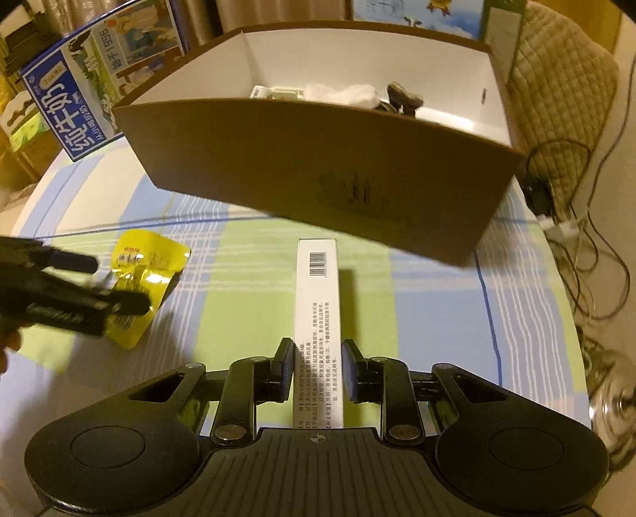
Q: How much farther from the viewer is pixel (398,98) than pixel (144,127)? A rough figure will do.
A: 7 centimeters
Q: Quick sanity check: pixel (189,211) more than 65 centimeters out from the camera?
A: no
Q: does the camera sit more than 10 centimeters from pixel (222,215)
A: yes
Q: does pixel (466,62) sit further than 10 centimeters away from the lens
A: yes
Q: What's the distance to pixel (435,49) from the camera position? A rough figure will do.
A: 26 centimeters
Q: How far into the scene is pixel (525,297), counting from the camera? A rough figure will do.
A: 20 centimeters
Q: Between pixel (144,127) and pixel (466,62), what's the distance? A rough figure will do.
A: 36 centimeters
